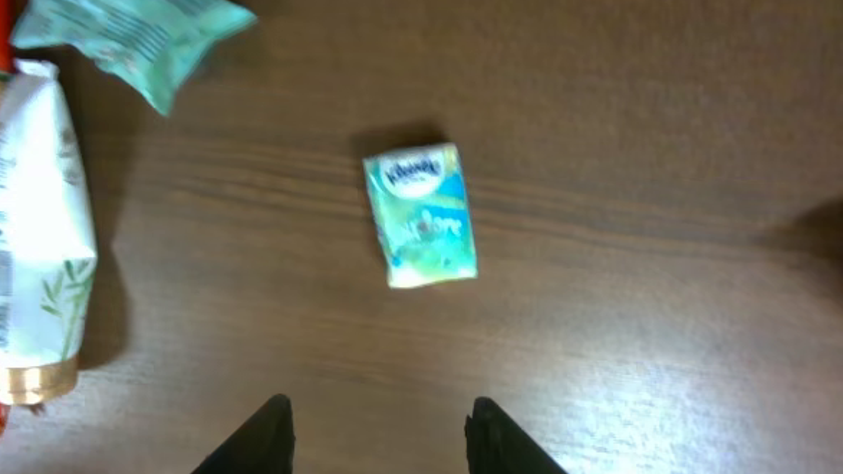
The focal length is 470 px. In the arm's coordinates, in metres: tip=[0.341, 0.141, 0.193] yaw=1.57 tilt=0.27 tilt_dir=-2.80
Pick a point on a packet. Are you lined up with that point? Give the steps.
Packet: at (417, 191)
Spot straight below the gripper: (409, 261)
Error right in the image ≈ 0.004 m
Error up in the image ≈ 0.039 m
Image right, in the arm's axes = (cos(yaw), sin(yaw)) = (cos(1.57), sin(1.57)) = (0.001, 1.000)
Image up, in the arm's axes = (-sin(yaw), cos(yaw)) = (-1.000, 0.001)
Move = error right * image right + error up * image up = 0.004 * (0.001, 1.000) + 0.039 * (-1.000, 0.001) = (-0.039, 0.004) m
New position = tip + move = (0.341, 0.141) + (-0.039, 0.004) = (0.302, 0.145) m
Length of the move = sqrt((-0.039)^2 + 0.004^2) = 0.039 m
Lined up (within 0.02 m)? 0.039 >= 0.02, so no
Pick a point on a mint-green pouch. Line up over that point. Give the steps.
Mint-green pouch: at (145, 33)
Spot straight below the gripper: (409, 261)
Error right in the image ≈ -0.147 m
Error up in the image ≈ 0.125 m
Image right, in the arm's axes = (cos(yaw), sin(yaw)) = (cos(1.57), sin(1.57)) = (0.001, 1.000)
Image up, in the arm's axes = (-sin(yaw), cos(yaw)) = (-1.000, 0.001)
Move = error right * image right + error up * image up = -0.147 * (0.001, 1.000) + 0.125 * (-1.000, 0.001) = (-0.125, -0.147) m
New position = tip + move = (0.341, 0.141) + (-0.125, -0.147) = (0.216, -0.006) m
Length of the move = sqrt((-0.125)^2 + (-0.147)^2) = 0.193 m
Lined up before moving (within 0.02 m)? 0.193 >= 0.02, so no
